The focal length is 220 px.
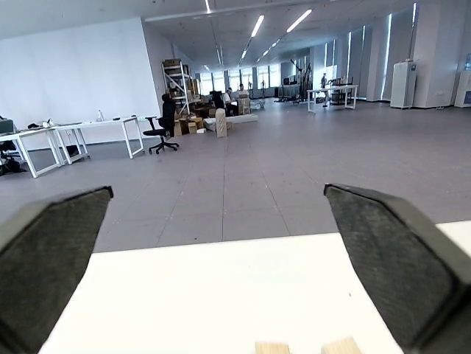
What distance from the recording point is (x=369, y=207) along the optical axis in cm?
6.8

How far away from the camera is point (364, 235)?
0.070 m

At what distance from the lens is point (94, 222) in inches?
3.31

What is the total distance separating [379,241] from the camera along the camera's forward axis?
0.210 feet

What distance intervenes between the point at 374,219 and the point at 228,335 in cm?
29.4

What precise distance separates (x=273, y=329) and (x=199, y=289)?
135mm

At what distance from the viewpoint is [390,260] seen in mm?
61

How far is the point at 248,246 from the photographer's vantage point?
0.457 metres

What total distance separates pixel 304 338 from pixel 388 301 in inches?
10.48

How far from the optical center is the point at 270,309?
31.9 cm

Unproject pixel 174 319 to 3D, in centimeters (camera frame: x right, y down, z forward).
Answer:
(-8.4, 19.1, 32.0)

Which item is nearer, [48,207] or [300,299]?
[48,207]

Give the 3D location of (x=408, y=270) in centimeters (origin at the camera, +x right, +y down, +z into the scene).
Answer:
(4.3, 2.1, 5.5)

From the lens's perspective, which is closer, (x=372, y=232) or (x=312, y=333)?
(x=372, y=232)

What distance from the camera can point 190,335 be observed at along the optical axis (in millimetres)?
296

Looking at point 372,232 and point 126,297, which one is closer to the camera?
point 372,232

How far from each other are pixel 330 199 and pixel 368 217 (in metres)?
0.023

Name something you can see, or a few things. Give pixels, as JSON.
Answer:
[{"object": "grey floor", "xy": [294, 169]}]
